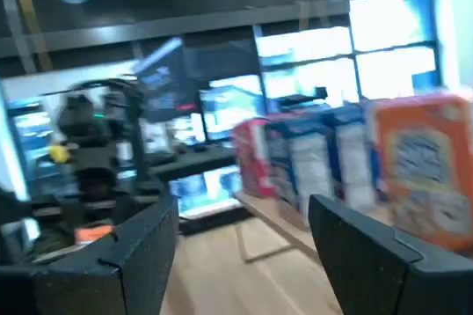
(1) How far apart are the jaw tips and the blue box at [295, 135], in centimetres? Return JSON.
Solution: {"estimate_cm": 20.4}
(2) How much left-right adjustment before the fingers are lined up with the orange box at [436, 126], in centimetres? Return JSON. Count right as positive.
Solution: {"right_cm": 13.9}
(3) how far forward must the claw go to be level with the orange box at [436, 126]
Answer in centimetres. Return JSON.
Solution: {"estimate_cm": 9.5}
